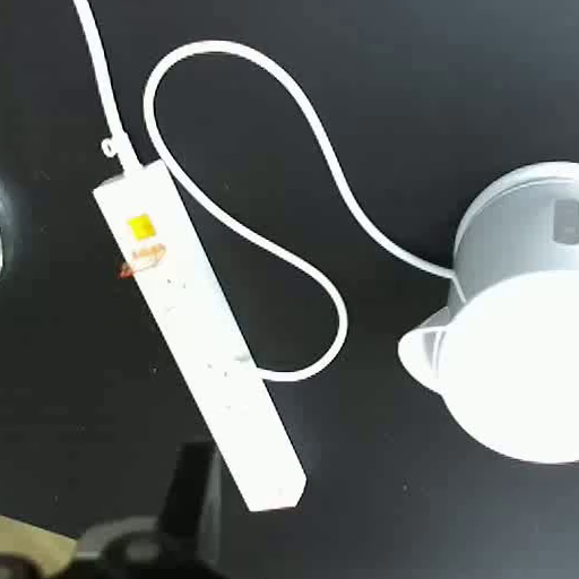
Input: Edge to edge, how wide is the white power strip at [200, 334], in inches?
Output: 2.4 in
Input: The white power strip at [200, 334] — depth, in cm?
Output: 69.3 cm
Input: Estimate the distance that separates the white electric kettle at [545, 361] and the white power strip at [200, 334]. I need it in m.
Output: 0.320 m
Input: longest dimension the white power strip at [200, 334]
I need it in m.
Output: 0.329 m
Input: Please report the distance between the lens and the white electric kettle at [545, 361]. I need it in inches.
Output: 18.0 in
